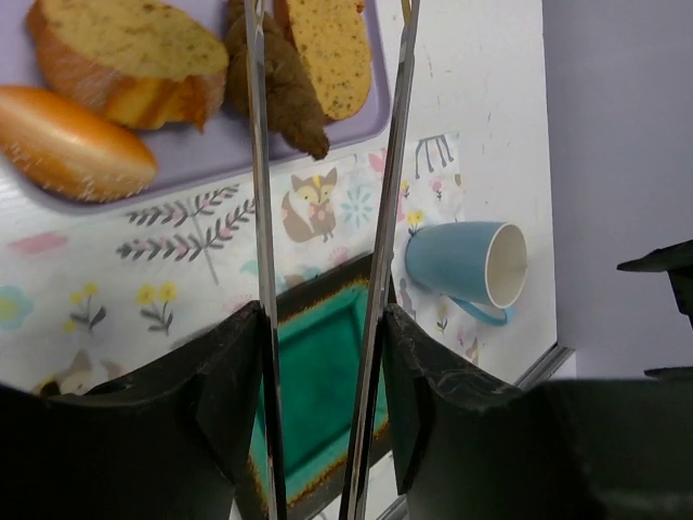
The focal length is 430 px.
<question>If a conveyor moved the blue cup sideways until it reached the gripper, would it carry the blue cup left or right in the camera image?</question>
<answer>Left.</answer>
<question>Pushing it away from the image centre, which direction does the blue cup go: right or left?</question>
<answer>Right.</answer>
